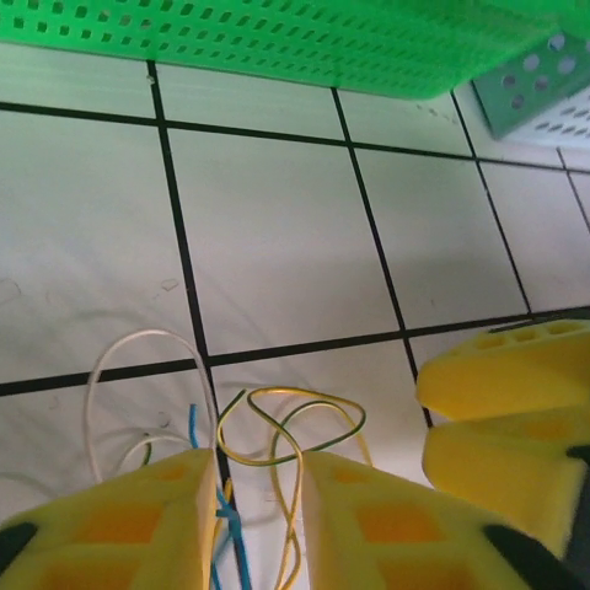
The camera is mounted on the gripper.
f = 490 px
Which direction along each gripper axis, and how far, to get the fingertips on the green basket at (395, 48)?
Right: 0.061 meters / up: 0.076 meters / forward: 0.168 meters.
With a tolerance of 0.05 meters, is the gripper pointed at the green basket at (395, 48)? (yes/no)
No.
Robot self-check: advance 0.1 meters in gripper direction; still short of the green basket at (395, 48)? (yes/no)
Yes.
